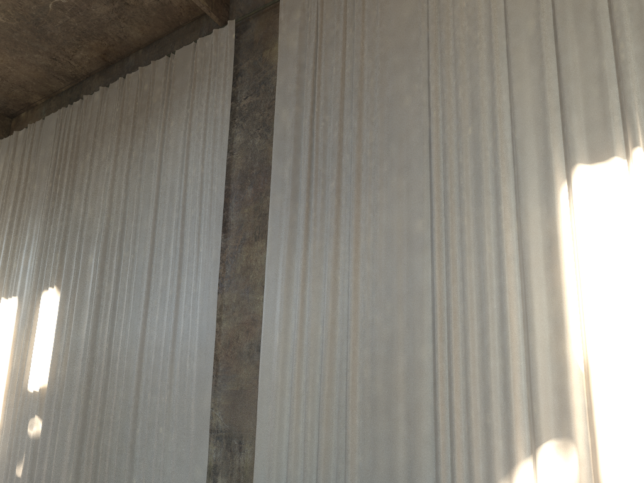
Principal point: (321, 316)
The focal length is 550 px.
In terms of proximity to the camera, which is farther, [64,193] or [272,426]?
[64,193]

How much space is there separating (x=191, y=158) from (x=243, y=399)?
435 centimetres

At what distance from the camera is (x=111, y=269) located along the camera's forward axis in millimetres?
10059

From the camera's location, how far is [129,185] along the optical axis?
10.3 meters

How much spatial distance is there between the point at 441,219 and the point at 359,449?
294cm

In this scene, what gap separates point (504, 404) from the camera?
5.80 meters

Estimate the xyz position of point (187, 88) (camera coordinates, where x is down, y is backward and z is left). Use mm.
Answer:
(-4101, -9973, 2434)

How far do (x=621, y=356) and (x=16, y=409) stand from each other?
34.2 feet

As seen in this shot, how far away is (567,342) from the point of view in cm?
557

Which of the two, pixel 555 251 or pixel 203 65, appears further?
pixel 203 65

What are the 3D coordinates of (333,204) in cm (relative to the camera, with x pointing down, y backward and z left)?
(-152, -753, -16)

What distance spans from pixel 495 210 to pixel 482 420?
2.38 metres

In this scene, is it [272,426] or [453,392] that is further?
[272,426]

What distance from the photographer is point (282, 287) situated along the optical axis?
7.72 m

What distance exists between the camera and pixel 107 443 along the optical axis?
9090 millimetres

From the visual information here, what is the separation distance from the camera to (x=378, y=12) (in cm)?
786

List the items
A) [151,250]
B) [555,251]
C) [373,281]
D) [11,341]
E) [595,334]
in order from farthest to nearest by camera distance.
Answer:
[11,341], [151,250], [373,281], [555,251], [595,334]

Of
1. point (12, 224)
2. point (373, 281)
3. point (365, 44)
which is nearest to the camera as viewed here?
point (373, 281)

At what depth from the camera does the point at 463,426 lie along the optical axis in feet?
19.7

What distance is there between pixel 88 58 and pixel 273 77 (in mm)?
5152

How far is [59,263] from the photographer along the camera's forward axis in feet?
36.0

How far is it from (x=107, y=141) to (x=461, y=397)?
28.9ft

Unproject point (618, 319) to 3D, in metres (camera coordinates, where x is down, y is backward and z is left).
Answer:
(0.03, -5.40, -2.90)
